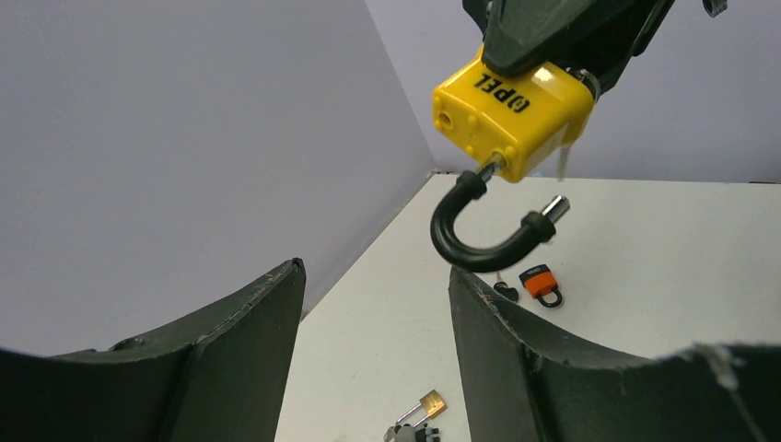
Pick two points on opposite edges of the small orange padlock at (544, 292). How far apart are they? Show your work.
True span ≈ 6.5 cm
Edges: (531, 268), (553, 307)
Span in pixels = sqrt((553 - 531)^2 + (307 - 268)^2) = 45 px
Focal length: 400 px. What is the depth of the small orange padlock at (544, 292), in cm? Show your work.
Depth = focal length * true span / span in pixels = 400 * 6.5 / 45 = 57.8 cm
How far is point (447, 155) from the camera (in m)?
1.031
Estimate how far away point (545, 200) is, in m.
0.760
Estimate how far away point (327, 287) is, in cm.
87.1
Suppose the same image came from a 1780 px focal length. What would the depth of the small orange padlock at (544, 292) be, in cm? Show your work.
Depth = focal length * true span / span in pixels = 1780 * 6.5 / 45 = 257.1 cm
